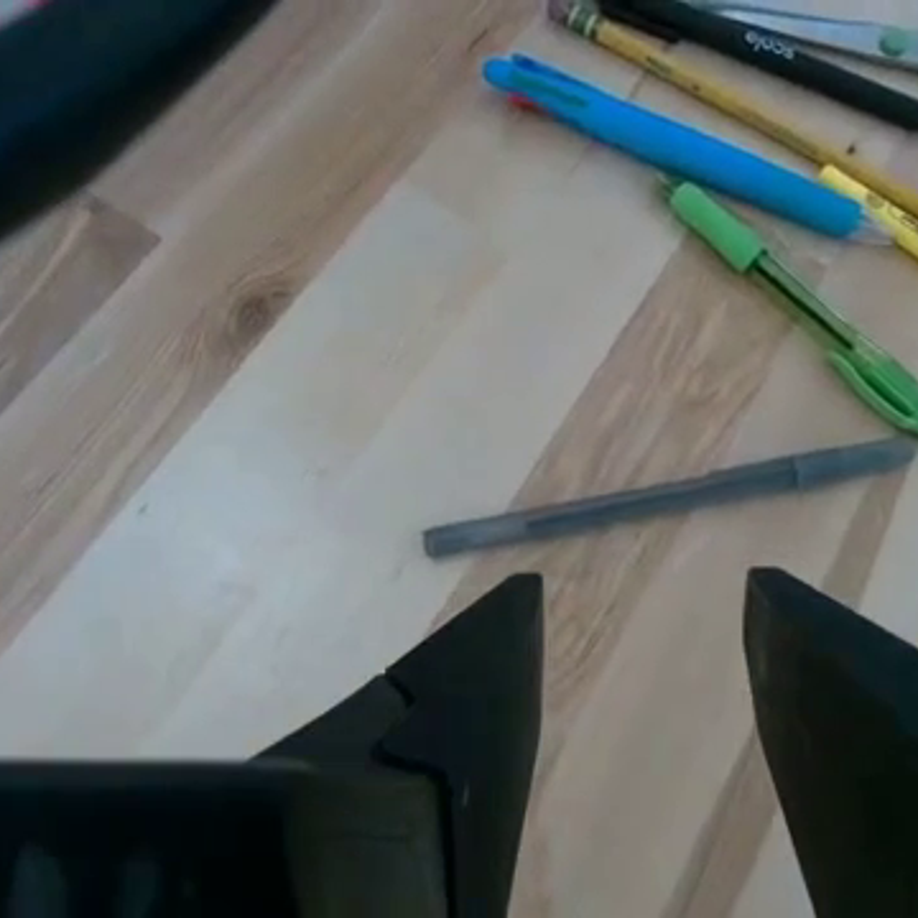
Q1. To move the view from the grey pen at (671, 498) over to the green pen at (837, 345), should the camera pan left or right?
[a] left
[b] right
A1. [b]

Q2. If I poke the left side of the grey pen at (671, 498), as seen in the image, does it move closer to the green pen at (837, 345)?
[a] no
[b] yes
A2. [b]

